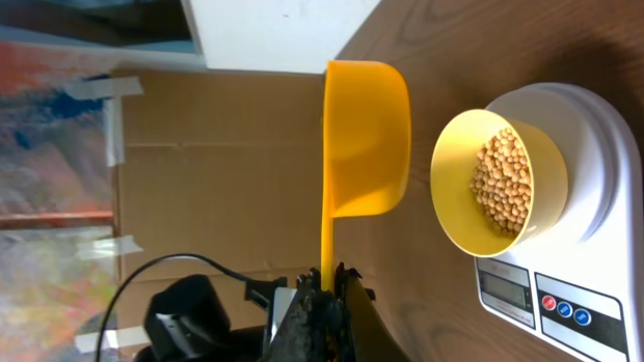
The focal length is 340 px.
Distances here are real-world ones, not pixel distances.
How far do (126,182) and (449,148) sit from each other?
896 mm

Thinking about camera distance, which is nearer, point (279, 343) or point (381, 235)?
point (279, 343)

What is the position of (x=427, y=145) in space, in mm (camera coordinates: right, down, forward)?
(152, -51, 487)

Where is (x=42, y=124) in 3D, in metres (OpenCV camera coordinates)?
(-0.737, -0.148, 0.871)

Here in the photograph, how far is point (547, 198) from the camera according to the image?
226mm

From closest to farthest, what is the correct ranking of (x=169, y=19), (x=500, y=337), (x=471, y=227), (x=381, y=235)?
(x=471, y=227) → (x=500, y=337) → (x=381, y=235) → (x=169, y=19)

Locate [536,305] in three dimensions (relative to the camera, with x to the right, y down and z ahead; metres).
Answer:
(0.188, 0.109, 0.295)

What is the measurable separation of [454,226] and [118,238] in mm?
915

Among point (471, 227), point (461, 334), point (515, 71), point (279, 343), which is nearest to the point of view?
point (279, 343)

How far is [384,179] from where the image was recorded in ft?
0.353

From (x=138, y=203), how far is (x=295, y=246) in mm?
463

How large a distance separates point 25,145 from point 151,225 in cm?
37.3

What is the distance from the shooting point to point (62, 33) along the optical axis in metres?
0.876

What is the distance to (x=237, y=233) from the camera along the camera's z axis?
3.256ft

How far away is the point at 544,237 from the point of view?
26.5cm

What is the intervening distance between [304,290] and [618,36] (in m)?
0.299

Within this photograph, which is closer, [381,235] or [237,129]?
[381,235]

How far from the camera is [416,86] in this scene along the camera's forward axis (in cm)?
51.3

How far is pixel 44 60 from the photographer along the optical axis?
0.871m

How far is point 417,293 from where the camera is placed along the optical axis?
529 mm

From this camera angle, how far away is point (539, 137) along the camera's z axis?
0.240m

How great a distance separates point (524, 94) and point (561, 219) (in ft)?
0.340

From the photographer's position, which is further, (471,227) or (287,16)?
(287,16)
